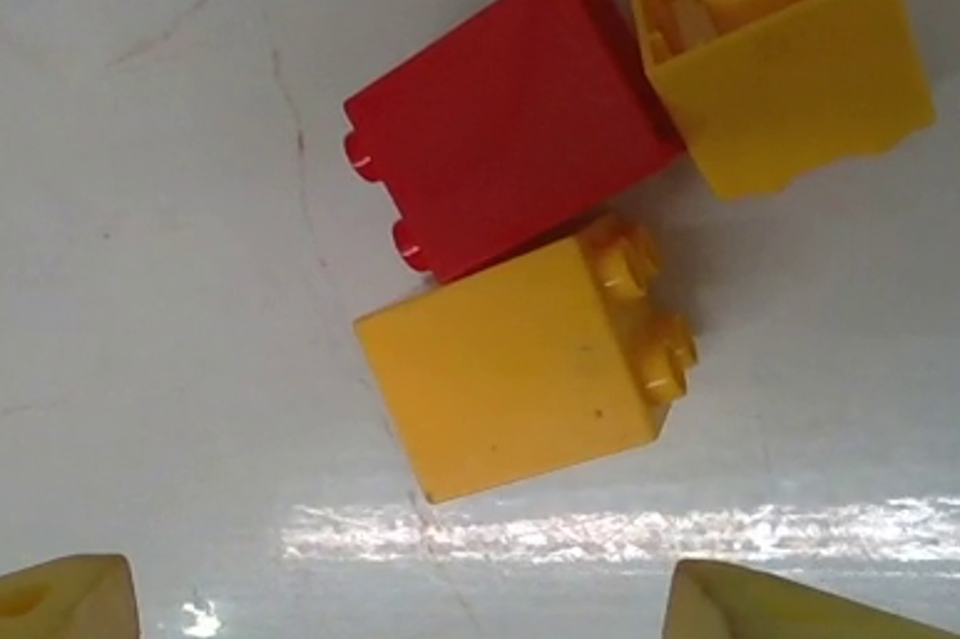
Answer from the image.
Q1. A curtain drawn sideways across the camera's view hides the red brick at (508,152) sooner than the upturned yellow brick at (777,31). Was it drawn from the right or left?
A1. left

Q2. If the studded yellow brick at (523,364) is to end up where the upturned yellow brick at (777,31) is now, must it go right or left in the camera view?
A2. right

Q3. In a Cartesian frame with y pointing up over the image, would subtracting the y of the upturned yellow brick at (777,31) from the y of the red brick at (508,152) give a negative or positive number?
A3. negative

